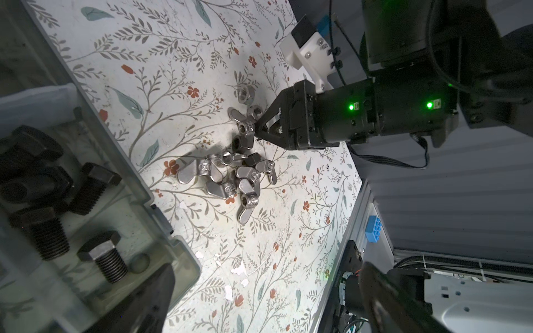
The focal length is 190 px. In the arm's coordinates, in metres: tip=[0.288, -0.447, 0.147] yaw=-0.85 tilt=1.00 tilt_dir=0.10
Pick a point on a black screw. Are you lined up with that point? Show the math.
Black screw: pixel (47, 234)
Where the gripper would land if lowered vertically: (196, 256)
Error right in the image ≈ -0.088 m
Error up in the image ≈ 0.018 m
Image right, in the arm's axes = (cos(yaw), sin(yaw)) = (cos(-0.85), sin(-0.85)) = (0.660, -0.751)
Image up, in the arm's axes = (-sin(yaw), cos(yaw)) = (0.751, 0.660)
Move = error right · image right + error up · image up = -0.088 · (0.660, -0.751) + 0.018 · (0.751, 0.660) = (-0.045, 0.078) m
Goal = tip + move = (0.288, -0.447) + (-0.045, 0.078) = (0.243, -0.369) m
Distance to move = √((-0.045)² + 0.078²) = 0.090 m
Lined up (within 0.02 m)? 0.090 ≥ 0.02, so no
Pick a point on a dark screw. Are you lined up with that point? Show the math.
Dark screw: pixel (102, 177)
Where the gripper would land if lowered vertically: (196, 256)
Error right in the image ≈ -0.067 m
Error up in the image ≈ 0.055 m
Image right, in the arm's axes = (cos(yaw), sin(yaw)) = (cos(-0.85), sin(-0.85)) = (0.660, -0.751)
Image up, in the arm's axes = (-sin(yaw), cos(yaw)) = (0.751, 0.660)
Move = error right · image right + error up · image up = -0.067 · (0.660, -0.751) + 0.055 · (0.751, 0.660) = (-0.003, 0.087) m
Goal = tip + move = (0.288, -0.447) + (-0.003, 0.087) = (0.285, -0.360) m
Distance to move = √((-0.003)² + 0.087²) = 0.087 m
Lined up (within 0.02 m)? 0.087 ≥ 0.02, so no
